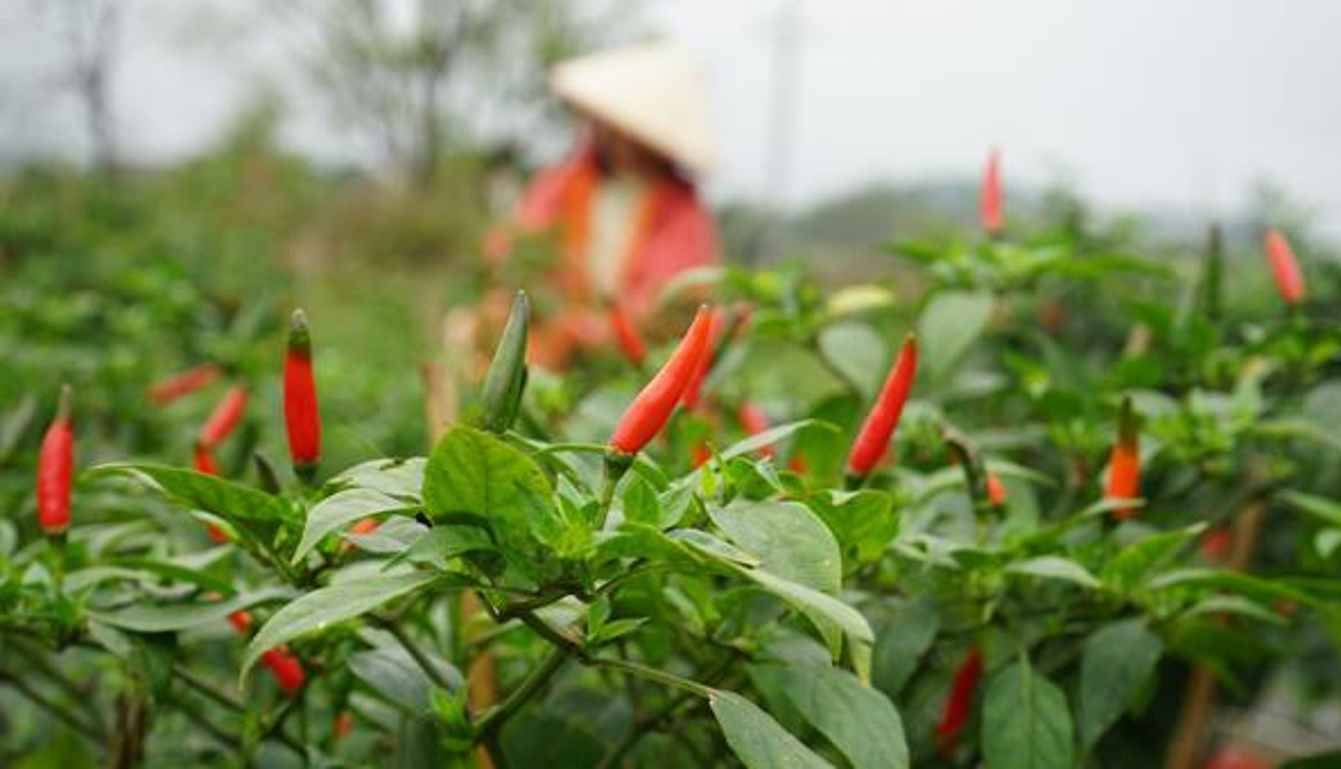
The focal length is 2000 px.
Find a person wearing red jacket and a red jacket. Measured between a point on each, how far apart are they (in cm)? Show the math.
Person wearing red jacket: at (620, 195), depth ≈ 486.1 cm
Red jacket: at (650, 245), depth ≈ 469.0 cm
Offset in the image plane ≈ 15.1 cm
Depth offset = 486.1 - 469.0 = 17.1 cm
Total distance = √(offset in the image plane² + depth offset²) = √(15.1² + 17.1²) = 22.8 cm
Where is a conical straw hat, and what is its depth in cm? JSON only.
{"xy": [643, 98], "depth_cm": 467.7}
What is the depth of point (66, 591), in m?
1.906
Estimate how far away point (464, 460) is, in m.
1.691
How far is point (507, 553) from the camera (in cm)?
172.5
